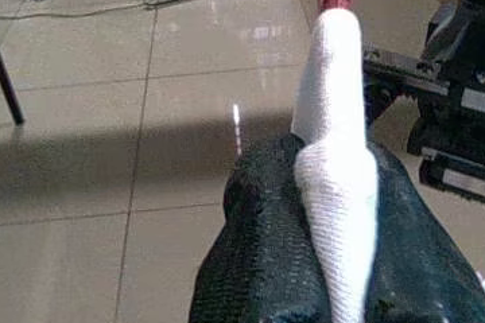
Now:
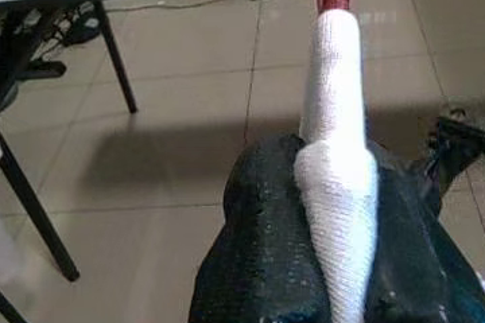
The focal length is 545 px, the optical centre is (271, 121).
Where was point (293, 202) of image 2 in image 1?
on the gripper
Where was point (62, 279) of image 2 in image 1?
out of view
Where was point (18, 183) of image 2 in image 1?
out of view
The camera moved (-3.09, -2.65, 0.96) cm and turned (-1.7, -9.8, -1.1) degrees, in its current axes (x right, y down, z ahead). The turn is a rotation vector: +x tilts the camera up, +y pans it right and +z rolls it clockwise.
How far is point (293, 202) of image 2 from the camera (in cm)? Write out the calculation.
In image 1: it moves with the camera, so can't triangulate
Depth by eye ≈ 6.8 cm
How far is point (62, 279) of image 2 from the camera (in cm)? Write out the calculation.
In image 1: out of view, so can't triangulate
Depth by eye ≈ 121.8 cm
